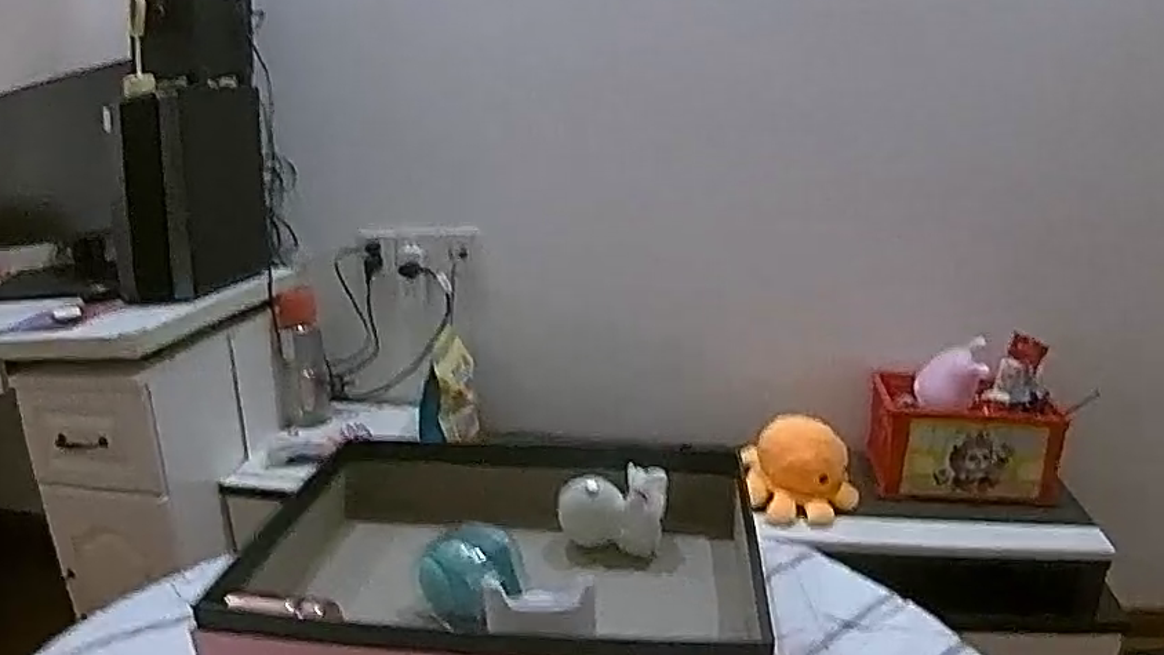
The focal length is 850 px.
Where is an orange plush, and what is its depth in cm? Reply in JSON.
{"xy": [799, 468], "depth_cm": 125.4}
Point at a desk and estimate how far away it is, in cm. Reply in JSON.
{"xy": [44, 337], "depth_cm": 115.5}
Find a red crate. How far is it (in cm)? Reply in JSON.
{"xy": [968, 454], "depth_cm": 128.3}
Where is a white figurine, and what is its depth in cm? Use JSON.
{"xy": [617, 513], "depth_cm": 52.5}
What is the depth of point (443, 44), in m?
1.41
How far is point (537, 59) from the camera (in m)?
1.40
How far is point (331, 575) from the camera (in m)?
0.52
